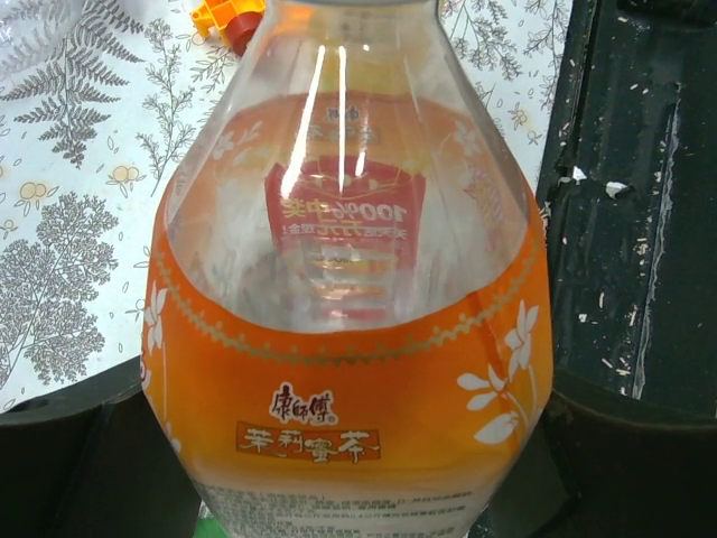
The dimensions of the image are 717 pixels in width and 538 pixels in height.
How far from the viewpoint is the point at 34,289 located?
27.6 centimetres

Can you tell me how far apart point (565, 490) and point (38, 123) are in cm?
34.8

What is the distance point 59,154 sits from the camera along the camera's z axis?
284 mm

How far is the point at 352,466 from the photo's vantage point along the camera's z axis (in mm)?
66

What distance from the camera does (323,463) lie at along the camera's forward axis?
66 millimetres

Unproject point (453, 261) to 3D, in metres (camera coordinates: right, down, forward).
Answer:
(0.015, -0.002, 0.065)

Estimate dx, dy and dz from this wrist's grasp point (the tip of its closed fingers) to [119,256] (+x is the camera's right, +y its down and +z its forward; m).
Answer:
(-0.146, -0.029, 0.130)

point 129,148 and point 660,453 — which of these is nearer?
point 660,453

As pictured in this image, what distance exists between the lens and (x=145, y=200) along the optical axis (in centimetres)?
28.3

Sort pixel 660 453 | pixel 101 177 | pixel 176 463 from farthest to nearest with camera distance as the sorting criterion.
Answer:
pixel 101 177, pixel 176 463, pixel 660 453

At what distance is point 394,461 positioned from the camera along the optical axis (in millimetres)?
66

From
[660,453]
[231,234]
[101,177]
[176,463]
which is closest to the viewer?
[660,453]

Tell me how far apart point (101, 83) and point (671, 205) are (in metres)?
0.392

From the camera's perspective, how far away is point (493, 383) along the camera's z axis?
6.6 centimetres

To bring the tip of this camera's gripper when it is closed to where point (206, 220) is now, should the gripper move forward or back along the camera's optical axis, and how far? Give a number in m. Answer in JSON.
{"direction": "back", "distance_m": 0.076}

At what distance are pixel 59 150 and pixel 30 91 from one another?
0.149ft

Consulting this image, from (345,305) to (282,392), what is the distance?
0.59 inches

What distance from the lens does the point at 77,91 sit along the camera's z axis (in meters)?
0.288

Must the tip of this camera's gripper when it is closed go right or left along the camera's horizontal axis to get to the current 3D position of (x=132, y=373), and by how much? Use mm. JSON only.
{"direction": "left", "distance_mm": 45}

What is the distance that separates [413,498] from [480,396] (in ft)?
0.074

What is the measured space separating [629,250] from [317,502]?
30.0 centimetres

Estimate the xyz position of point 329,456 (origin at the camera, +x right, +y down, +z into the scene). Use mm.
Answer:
(-3, 27, 65)

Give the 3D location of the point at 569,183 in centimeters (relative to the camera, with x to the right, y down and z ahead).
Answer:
(15.1, -6.2, 30.0)

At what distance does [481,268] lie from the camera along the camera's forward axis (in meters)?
0.065

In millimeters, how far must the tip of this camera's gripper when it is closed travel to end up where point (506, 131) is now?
214

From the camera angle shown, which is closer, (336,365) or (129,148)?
(336,365)

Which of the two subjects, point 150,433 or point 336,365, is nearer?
point 336,365
